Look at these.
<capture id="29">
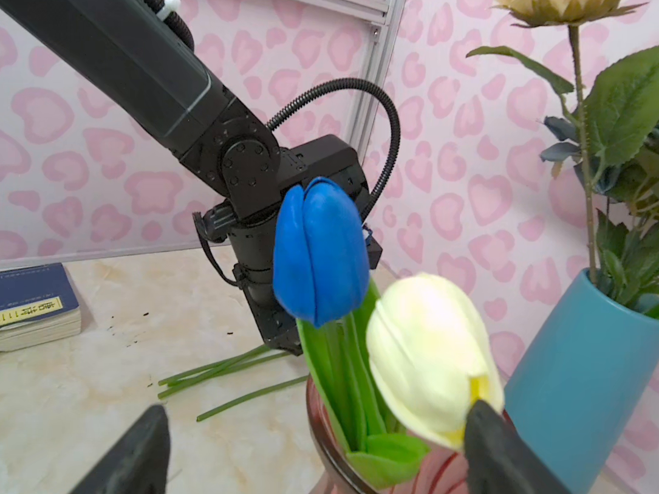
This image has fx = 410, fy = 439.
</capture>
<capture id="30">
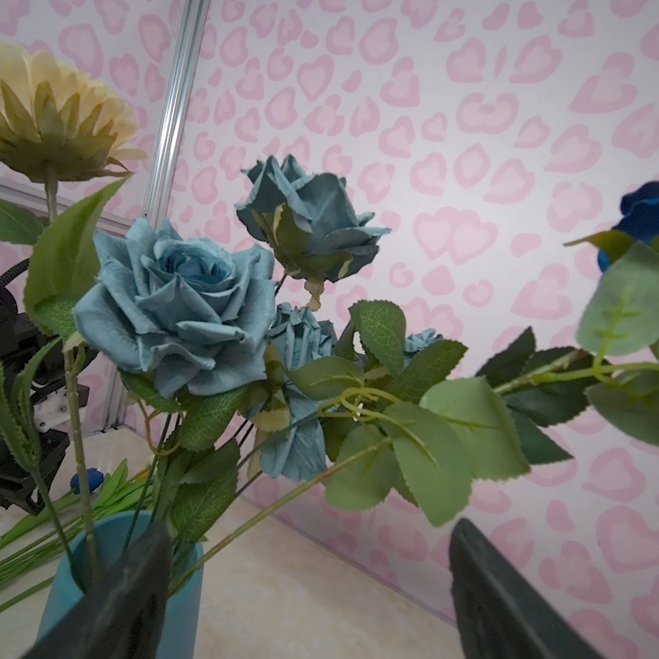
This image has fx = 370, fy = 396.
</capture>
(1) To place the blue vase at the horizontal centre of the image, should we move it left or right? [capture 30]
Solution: right
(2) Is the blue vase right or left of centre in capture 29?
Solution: right
